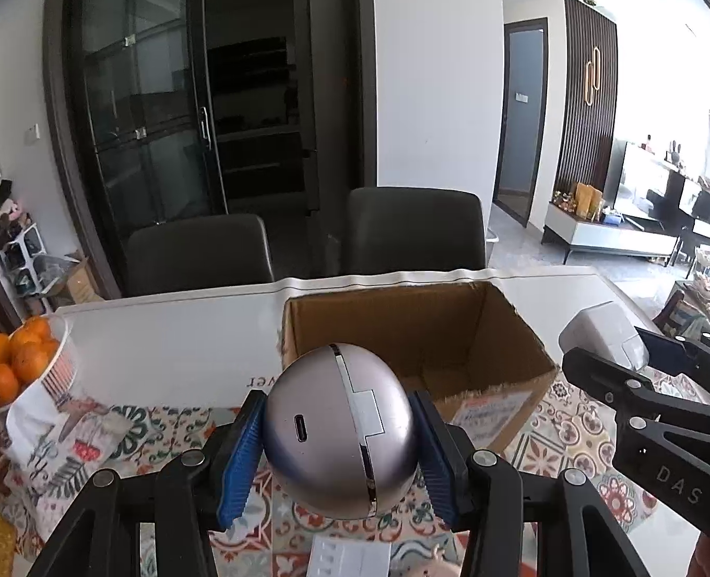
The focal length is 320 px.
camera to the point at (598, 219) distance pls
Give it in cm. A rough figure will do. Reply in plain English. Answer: The point at (598, 219) lies at roughly 209 centimetres from the camera.
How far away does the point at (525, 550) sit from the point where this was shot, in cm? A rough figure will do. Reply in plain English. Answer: Relative to the camera, the point at (525, 550) sits at a depth of 22 centimetres.
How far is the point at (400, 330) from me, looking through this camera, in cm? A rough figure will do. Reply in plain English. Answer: Measured from the camera, the point at (400, 330) is 36 centimetres away.
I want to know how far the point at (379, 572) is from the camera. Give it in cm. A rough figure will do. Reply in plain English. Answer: The camera is separated from the point at (379, 572) by 21 centimetres.
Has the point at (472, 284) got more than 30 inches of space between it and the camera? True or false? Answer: false
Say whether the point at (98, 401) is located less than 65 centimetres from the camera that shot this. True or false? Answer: true
